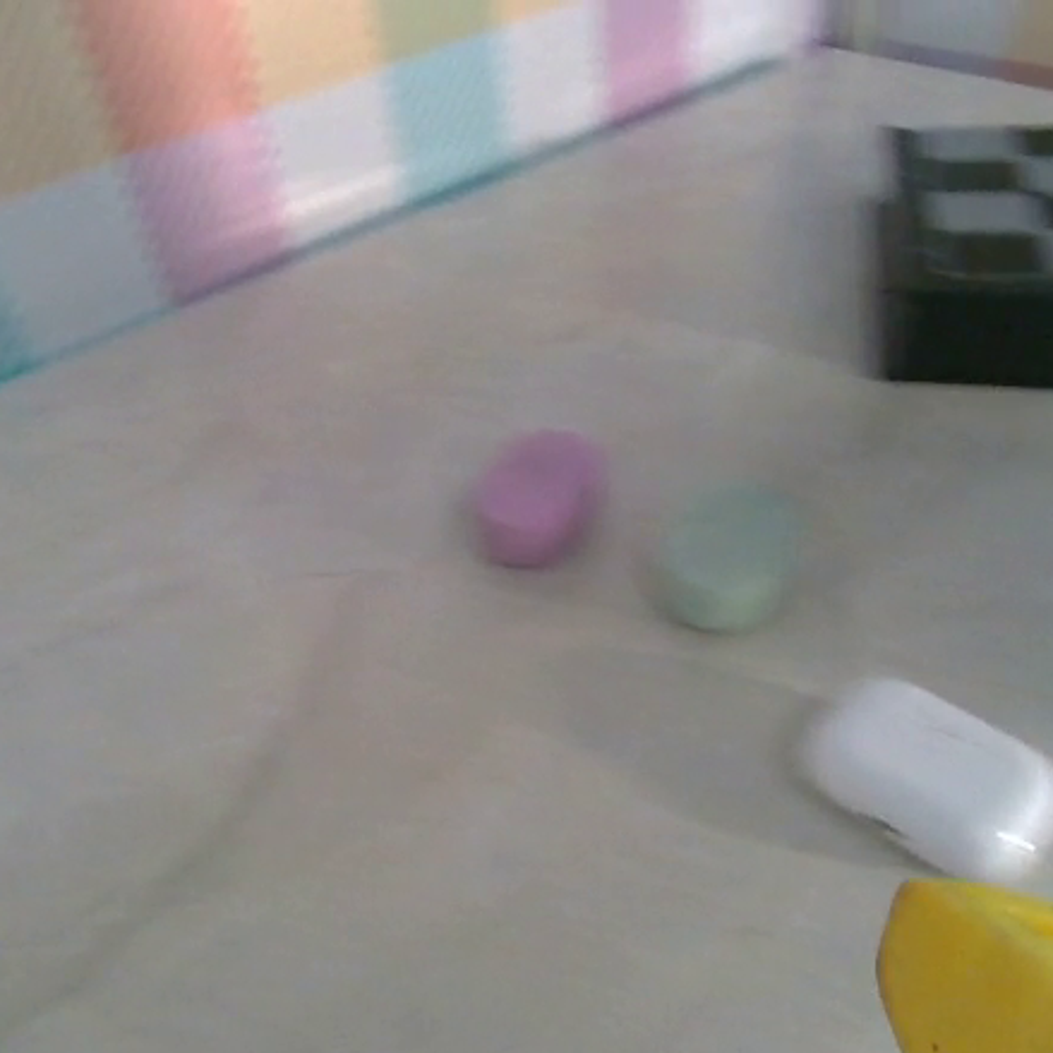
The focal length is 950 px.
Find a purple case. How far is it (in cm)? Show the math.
Position in the image: (536, 497)
Endpoints: (489, 559), (589, 442)
Size in pixels = √((589 − 489)² + (559 − 442)²) = 154 px
Actual size ≈ 6.0 cm
Depth = focal length × actual size / size in pixels = 950 × 6.0 / 154 = 37.0 cm
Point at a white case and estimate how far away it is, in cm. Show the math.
Position in the image: (939, 775)
Endpoints: (895, 844), (972, 716)
Size in pixels = √((972 − 895)² + (844 − 716)²) = 149 px
Actual size ≈ 4.2 cm
Depth = focal length × actual size / size in pixels = 950 × 4.2 / 149 = 26.8 cm
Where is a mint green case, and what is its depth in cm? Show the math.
Position in the image: (727, 557)
Endpoints: (663, 536), (788, 577)
Size in pixels = √((788 − 663)² + (577 − 536)²) = 132 px
Actual size ≈ 4.2 cm
Depth = focal length × actual size / size in pixels = 950 × 4.2 / 132 = 30.2 cm
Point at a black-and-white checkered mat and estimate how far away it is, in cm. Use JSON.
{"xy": [1035, 253], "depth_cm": 38.6}
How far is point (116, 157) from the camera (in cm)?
51.6
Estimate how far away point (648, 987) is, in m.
0.239
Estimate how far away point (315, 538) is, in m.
0.383
